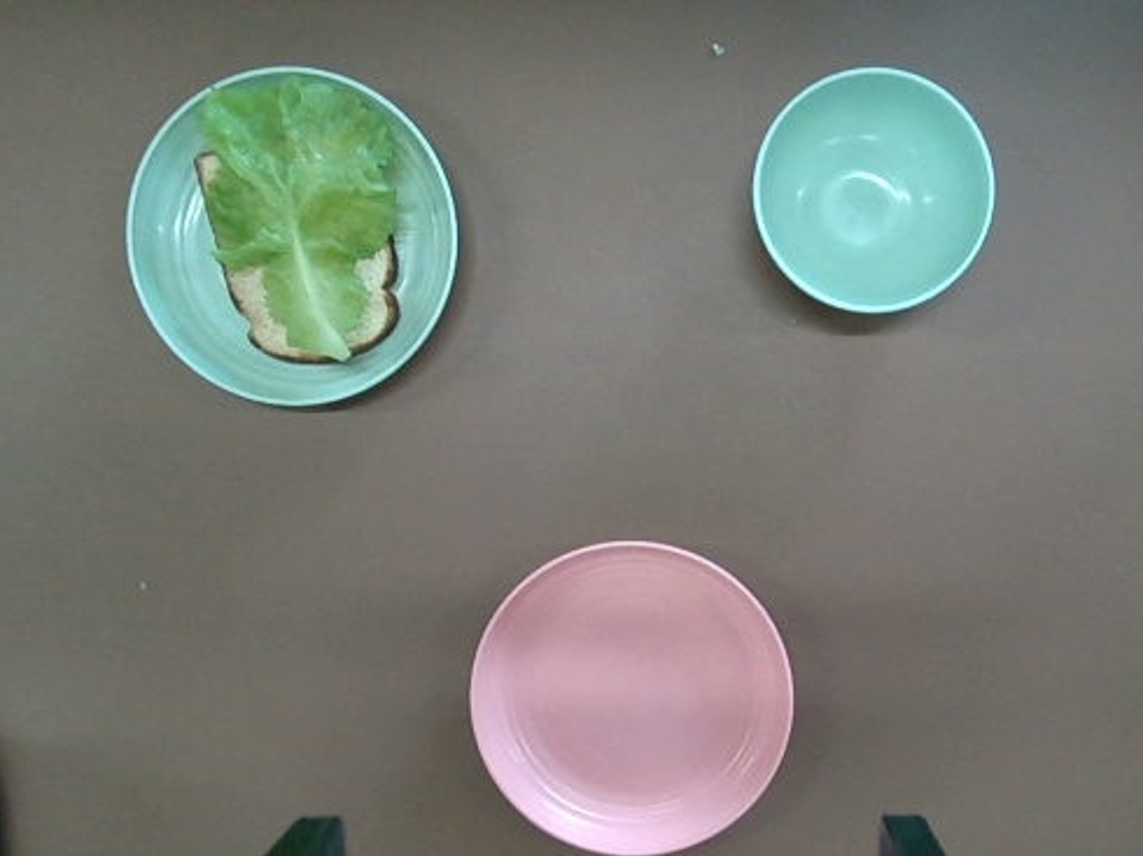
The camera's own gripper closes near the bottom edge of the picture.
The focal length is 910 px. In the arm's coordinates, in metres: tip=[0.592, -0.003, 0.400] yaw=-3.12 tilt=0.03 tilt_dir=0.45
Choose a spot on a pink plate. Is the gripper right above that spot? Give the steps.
Pink plate: pixel (630, 670)
Spot straight below the gripper: (671, 530)
Offset right in the picture ~ -0.027 m
Offset up in the picture ~ -0.086 m
Picture right, in the arm's axes = (cos(yaw), sin(yaw)) = (cos(-3.12), sin(-3.12)) = (-1.000, -0.022)
Picture up, in the arm's axes = (-sin(yaw), cos(yaw)) = (0.022, -1.000)
Move = offset right * picture right + offset up * picture up = -0.027 * (-1.000, -0.022) + (-0.086) * (0.022, -1.000) = (0.025, 0.087) m
Target = tip + move = (0.592, -0.003) + (0.025, 0.087) = (0.617, 0.084) m
Distance to move = sqrt(0.025**2 + 0.087**2) = 0.091 m
Lined up (within 0.02 m)? 0.091 >= 0.02, so no
